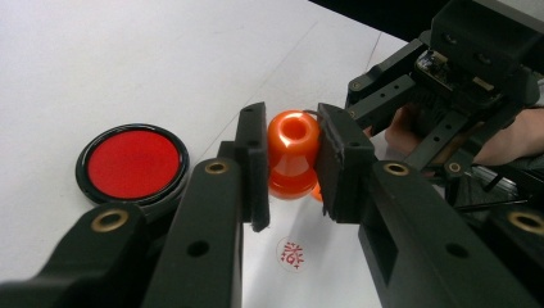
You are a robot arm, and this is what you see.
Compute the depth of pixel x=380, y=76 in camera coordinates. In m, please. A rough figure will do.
0.18 meters
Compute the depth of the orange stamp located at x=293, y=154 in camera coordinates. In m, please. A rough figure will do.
0.09 meters
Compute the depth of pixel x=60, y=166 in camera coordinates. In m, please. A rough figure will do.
0.18 meters
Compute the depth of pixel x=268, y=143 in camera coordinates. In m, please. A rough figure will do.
0.10 meters
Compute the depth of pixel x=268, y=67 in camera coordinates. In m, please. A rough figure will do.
0.31 meters
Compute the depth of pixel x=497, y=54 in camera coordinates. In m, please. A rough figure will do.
0.13 meters
